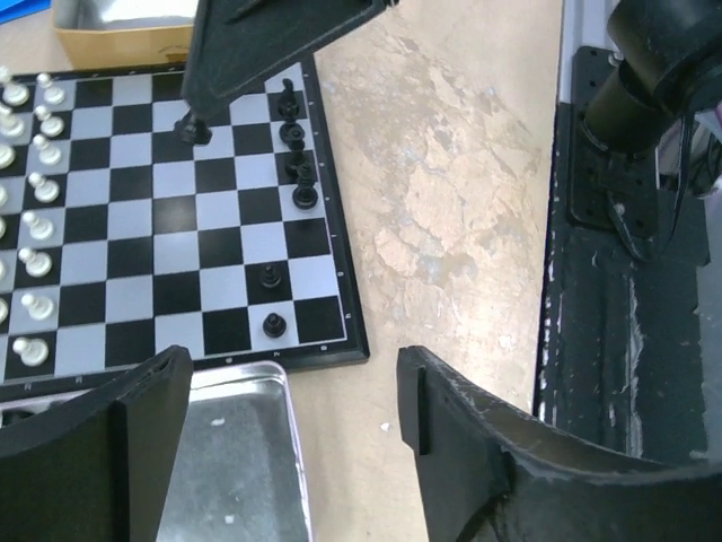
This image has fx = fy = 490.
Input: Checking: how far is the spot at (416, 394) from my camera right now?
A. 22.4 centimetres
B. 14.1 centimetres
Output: B.
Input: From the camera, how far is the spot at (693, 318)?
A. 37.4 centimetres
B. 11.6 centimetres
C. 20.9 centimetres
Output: A.
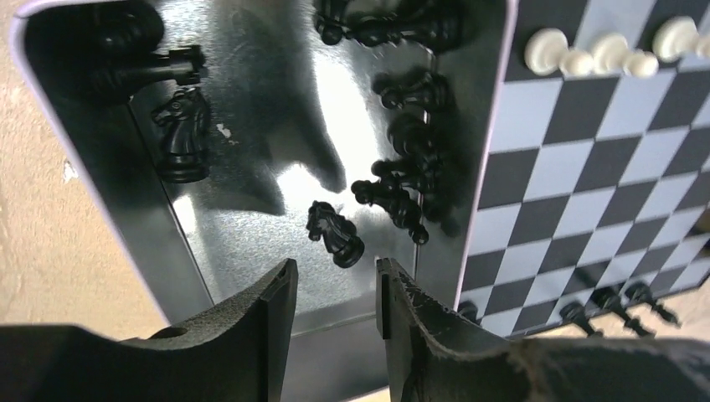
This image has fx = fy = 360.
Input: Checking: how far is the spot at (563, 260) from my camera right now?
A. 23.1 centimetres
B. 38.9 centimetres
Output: A.
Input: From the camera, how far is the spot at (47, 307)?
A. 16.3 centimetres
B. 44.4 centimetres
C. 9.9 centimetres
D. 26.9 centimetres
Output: A.
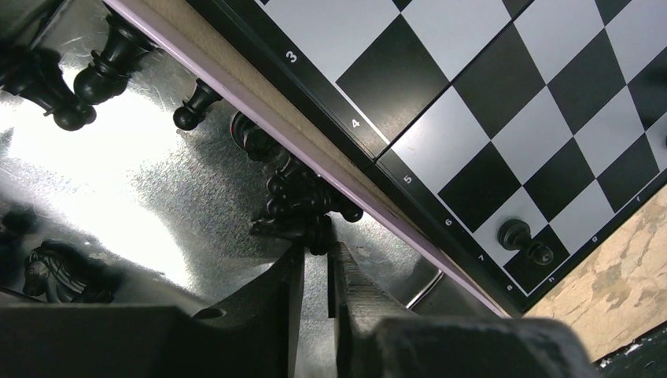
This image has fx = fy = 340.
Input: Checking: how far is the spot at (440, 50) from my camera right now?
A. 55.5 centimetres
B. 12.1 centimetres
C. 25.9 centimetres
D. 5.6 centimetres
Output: B.
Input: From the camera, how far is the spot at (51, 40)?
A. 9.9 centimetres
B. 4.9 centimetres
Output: A.
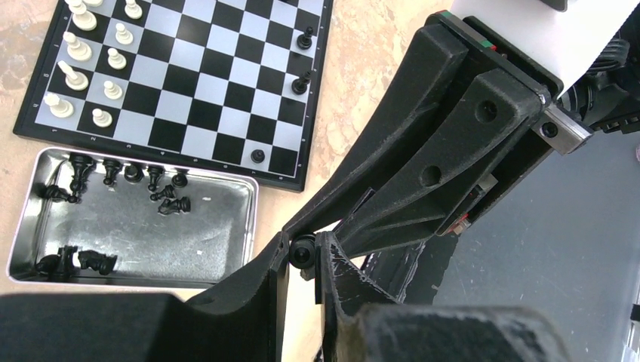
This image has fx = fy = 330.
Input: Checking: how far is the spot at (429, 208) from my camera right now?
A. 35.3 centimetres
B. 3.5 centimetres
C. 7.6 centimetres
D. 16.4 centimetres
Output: D.
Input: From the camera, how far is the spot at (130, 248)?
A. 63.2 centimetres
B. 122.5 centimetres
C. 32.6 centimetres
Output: C.
